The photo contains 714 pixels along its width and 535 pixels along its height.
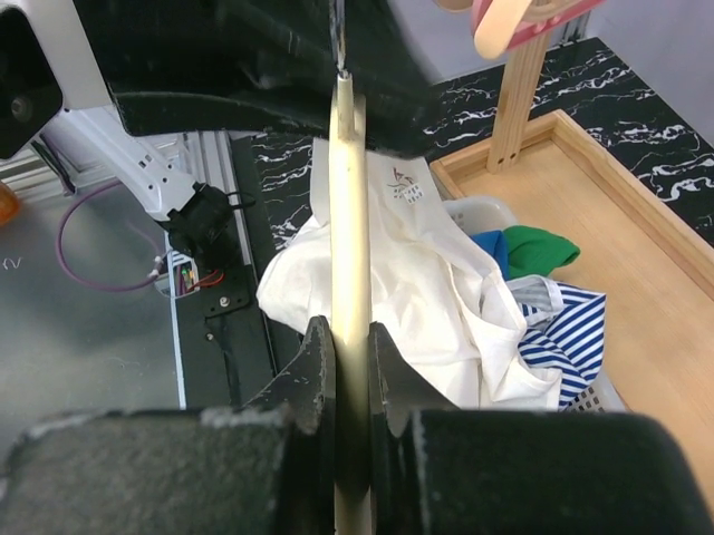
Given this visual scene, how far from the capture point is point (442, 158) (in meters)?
0.66

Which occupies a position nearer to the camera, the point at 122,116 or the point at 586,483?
the point at 586,483

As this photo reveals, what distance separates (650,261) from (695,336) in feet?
0.36

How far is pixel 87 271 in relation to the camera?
0.69 meters

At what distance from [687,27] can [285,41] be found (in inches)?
31.19

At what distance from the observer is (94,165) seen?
795 millimetres

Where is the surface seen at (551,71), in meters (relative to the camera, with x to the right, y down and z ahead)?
(0.355, -0.374, 0.807)

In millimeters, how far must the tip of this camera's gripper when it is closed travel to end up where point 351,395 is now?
65

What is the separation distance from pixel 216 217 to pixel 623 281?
545mm

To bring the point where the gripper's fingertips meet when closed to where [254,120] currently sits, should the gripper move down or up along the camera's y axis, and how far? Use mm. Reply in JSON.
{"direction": "up", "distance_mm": 80}

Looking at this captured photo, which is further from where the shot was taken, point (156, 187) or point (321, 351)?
point (156, 187)

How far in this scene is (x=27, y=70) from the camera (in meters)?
0.16

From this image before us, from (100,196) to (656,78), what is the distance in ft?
3.26

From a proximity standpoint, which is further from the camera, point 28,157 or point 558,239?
point 28,157

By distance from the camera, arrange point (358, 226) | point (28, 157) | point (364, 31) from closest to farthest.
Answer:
point (358, 226) < point (364, 31) < point (28, 157)

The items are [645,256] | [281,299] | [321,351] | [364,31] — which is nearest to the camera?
[321,351]

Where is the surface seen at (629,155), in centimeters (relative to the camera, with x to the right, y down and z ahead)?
(42.9, -18.7, 69.0)

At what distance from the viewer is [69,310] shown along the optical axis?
0.66 meters

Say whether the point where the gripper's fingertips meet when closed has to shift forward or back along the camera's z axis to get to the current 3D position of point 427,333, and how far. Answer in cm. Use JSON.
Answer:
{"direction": "forward", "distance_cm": 24.1}

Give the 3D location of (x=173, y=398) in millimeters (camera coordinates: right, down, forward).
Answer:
(-248, 167, 574)

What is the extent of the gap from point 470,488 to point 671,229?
0.68 m

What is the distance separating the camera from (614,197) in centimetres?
63.8

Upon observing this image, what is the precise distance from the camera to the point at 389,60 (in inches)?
5.99

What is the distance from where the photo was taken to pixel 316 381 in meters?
0.09

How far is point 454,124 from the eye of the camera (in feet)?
2.51

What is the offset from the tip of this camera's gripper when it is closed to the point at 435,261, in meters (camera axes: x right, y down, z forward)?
(0.077, -0.030, 0.297)

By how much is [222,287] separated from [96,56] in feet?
1.68
